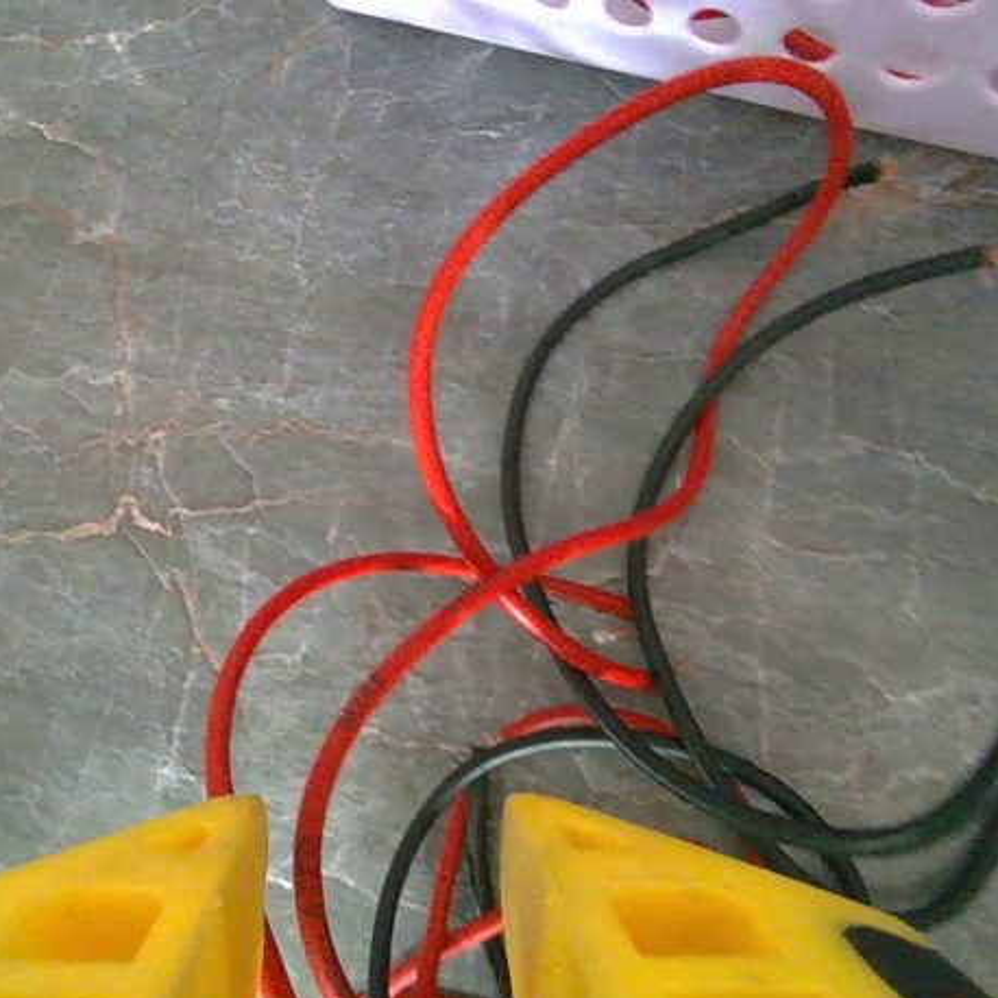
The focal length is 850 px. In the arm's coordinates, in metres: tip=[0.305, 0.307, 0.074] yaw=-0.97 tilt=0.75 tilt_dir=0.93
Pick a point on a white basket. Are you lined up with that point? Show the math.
White basket: at (964, 75)
Spot straight below the gripper: (476, 801)
Error right in the image ≈ 0.080 m
Error up in the image ≈ 0.105 m
Image right, in the arm's axes = (cos(yaw), sin(yaw)) = (cos(-0.97), sin(-0.97)) = (0.565, -0.825)
Image up, in the arm's axes = (-sin(yaw), cos(yaw)) = (0.825, 0.565)
Move = error right · image right + error up · image up = 0.080 · (0.565, -0.825) + 0.105 · (0.825, 0.565) = (0.132, -0.007) m
Goal = tip + move = (0.305, 0.307) + (0.132, -0.007) = (0.437, 0.300) m
Distance to move = √(0.132² + (-0.007)²) = 0.132 m
Lined up (within 0.02 m)? 0.132 ≥ 0.02, so no
